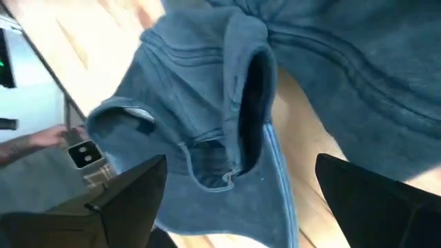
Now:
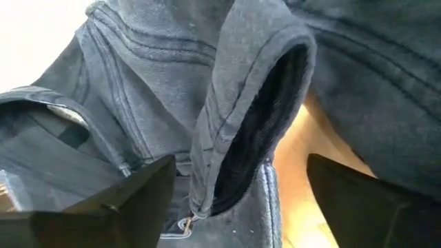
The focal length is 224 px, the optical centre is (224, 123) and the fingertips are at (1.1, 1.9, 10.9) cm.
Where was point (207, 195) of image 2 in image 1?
[236, 151]
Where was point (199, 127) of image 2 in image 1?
[224, 107]
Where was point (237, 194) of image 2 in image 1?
[256, 150]
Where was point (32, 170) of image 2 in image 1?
[125, 153]
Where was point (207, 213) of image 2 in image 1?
[240, 165]
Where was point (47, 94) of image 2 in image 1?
[124, 100]
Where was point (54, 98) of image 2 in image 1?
[129, 102]
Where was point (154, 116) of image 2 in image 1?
[196, 105]
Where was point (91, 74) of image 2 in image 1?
[150, 82]
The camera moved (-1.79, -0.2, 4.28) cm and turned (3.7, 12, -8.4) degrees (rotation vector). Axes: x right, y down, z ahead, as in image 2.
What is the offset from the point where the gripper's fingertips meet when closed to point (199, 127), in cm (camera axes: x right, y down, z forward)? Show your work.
Match in image 1: (224, 107)
Lens distortion: small
Corrected for the turn = (224, 107) rotated by (-3.7, -12, 8.4) degrees = (178, 118)
Disparity in x = 178 − 199 = -21 px
Pixels from centre = 178 − 224 = -46 px
Depth = (focal length × move right − pixels from centre × move ahead) / disparity = (224 × (-1.79) − (-46) × 4.28) / (-21) = (-400.96 − (-196.88)) / (-21) = -204.08 / (-21) = 9.7 cm
Right of the camera = (x − centre x) × depth / focal length = (199 − 224) × 9.7 / 224 = -1.1 cm
Down from the camera = (y − centre y) × depth / focal length = (127 − 123) × 9.7 / 224 = 0.2 cm
From the fingertips = (right, down, depth) − fingertips = (-1.1, 0.2, 9.7) − (1.1, 1.9, 10.9) = (-2.2, -1.7, -1.2) cm
Between the fingers? no
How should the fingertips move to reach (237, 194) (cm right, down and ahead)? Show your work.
Match in image 1: (256, 150)
Lens distortion: small
Corrected for the turn = (256, 150) rotated by (-3.7, -12, 8.4) degrees = (204, 166)
Disparity in x = 204 − 237 = -33 px
Pixels from centre = 204 − 224 = -20 px
Depth = (focal length × move right − pixels from centre × move ahead) / disparity = (224 × (-1.79) − (-20) × 4.28) / (-33) = (-400.96 − (-85.6)) / (-33) = -315.36 / (-33) = 9.6 cm
Right of the camera = (x − centre x) × depth / focal length = (237 − 224) × 9.6 / 224 = 0.6 cm
Down from the camera = (y − centre y) × depth / focal length = (194 − 123) × 9.6 / 224 = 3.0 cm
From the fingertips = (right, down, depth) − fingertips = (0.6, 3.0, 9.6) − (1.1, 1.9, 10.9) = (-0.5, 1.1, -1.3) cm
Between the fingers? yes
